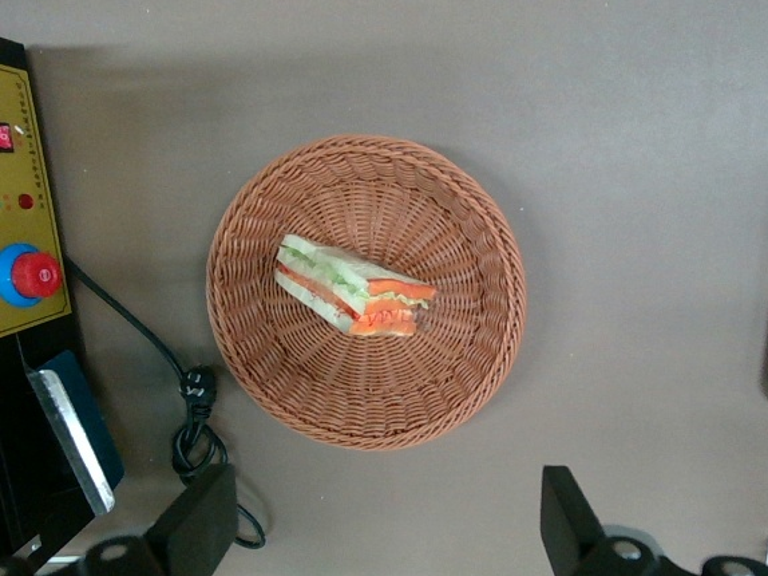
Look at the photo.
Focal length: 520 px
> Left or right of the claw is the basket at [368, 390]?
left
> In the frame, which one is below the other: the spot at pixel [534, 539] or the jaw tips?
the spot at pixel [534, 539]
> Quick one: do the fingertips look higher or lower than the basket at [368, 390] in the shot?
lower
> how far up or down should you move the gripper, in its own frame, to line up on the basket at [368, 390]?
9.5 cm down
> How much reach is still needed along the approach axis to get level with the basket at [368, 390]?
36.3 cm
